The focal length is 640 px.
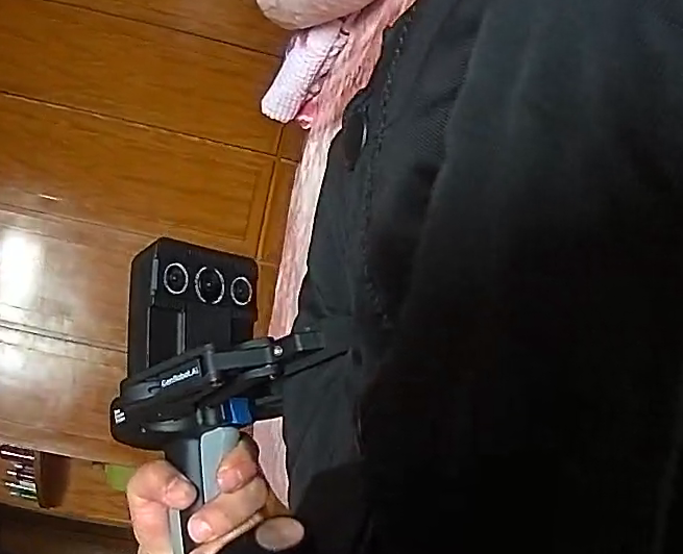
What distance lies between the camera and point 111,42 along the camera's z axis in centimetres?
226.9

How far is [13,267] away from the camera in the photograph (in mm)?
2106

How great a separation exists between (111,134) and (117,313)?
2.106ft

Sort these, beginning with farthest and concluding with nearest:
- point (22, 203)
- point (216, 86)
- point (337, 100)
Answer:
point (216, 86), point (22, 203), point (337, 100)

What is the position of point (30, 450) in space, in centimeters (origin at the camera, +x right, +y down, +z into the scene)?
(-117.7, 61.1, 209.0)

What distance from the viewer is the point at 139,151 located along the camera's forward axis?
2.278 m

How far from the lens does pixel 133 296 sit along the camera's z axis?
14.07 inches

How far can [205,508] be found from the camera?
336mm

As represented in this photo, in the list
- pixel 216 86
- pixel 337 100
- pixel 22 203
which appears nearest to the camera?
pixel 337 100

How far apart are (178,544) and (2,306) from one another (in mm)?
2089

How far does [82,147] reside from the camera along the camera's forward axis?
221.5cm

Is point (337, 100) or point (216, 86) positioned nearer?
point (337, 100)

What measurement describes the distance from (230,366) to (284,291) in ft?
2.962

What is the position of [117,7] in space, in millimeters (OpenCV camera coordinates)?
(-954, -1023, 2285)

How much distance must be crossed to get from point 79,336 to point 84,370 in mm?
116

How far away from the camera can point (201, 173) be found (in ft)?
7.665

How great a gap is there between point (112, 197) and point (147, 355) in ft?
6.764

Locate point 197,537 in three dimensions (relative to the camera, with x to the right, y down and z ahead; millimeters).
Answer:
(-87, 141, 330)

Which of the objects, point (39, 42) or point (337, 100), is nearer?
point (337, 100)

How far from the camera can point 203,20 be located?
2387 millimetres

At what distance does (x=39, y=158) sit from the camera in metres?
2.164

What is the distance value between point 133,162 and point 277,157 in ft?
1.829
